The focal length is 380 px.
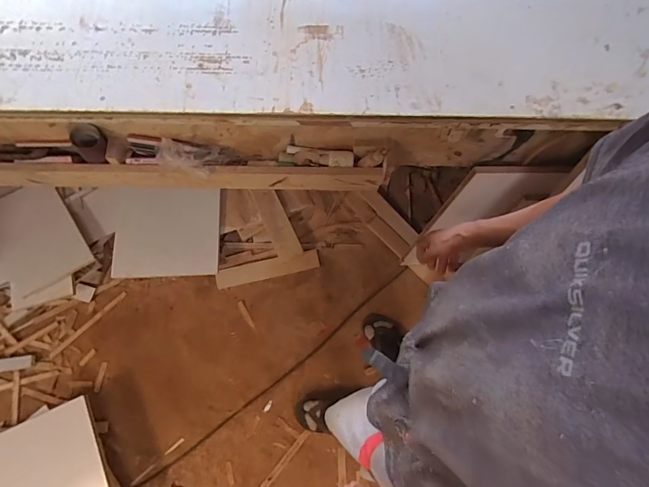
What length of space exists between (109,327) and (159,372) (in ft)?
0.755

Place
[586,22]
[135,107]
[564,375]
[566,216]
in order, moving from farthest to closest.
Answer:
[586,22]
[135,107]
[566,216]
[564,375]

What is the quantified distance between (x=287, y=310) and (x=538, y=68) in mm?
977

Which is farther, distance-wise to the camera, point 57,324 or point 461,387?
point 57,324

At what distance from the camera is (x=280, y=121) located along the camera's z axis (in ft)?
2.094

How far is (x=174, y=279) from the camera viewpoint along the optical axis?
1.308m

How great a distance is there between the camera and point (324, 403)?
1.184m

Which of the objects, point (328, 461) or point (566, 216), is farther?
point (328, 461)

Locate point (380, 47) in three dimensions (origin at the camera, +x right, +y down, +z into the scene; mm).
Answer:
(95, -335, 656)

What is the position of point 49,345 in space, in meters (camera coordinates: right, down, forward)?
(-0.889, 0.330, 1.239)

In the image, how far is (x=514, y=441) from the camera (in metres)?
0.227

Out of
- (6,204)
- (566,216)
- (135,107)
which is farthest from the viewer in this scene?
(6,204)

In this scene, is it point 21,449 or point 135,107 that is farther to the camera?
point 21,449

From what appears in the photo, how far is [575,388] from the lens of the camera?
0.197 meters

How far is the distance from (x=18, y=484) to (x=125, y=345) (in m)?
0.413

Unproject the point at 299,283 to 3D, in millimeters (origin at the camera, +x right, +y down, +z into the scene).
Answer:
(-85, 139, 1330)

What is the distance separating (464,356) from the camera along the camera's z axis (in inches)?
12.59

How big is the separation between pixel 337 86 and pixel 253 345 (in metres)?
0.903

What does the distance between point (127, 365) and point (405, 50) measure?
120.1cm

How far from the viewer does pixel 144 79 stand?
24.44 inches

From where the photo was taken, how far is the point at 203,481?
45.83 inches

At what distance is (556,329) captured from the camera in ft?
0.747

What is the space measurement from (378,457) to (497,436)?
1.289 feet
